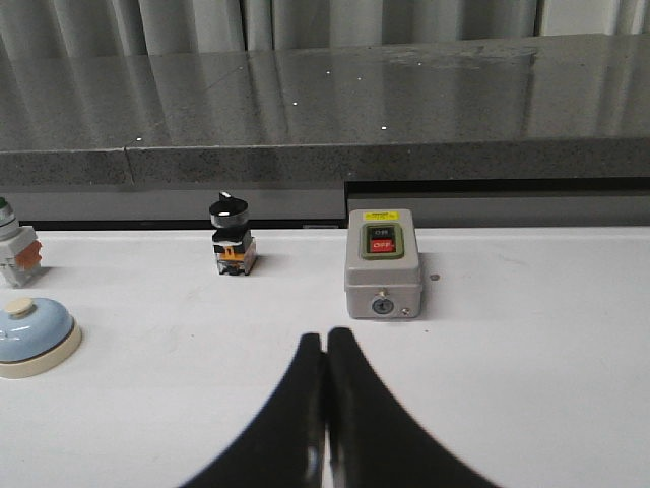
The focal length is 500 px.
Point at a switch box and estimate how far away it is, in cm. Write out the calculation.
Location: (384, 263)
Endpoints: (345, 263), (421, 263)
Apparent span = 421 − 345 = 76 px
True span ≈ 5.7 cm
Depth = focal length × true span / apparent span = 500 × 5.7 / 76 = 37.5 cm
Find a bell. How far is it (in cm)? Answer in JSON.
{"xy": [36, 336], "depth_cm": 36.5}
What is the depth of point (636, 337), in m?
0.360
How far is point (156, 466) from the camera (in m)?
0.295
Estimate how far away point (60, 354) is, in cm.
37.5
